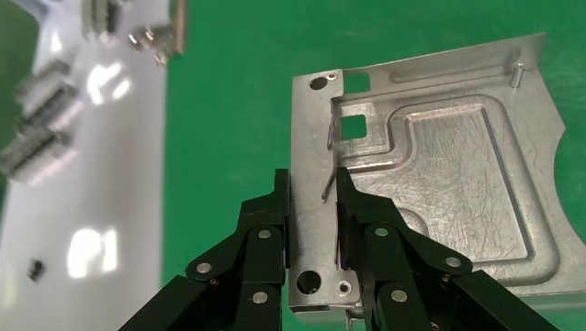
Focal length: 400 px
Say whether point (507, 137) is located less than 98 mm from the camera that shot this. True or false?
False
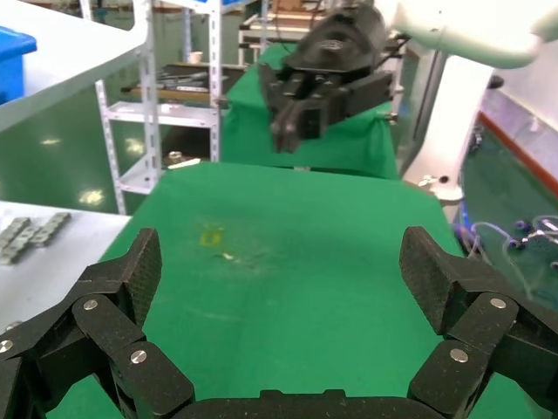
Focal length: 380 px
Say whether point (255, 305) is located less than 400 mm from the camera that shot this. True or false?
False
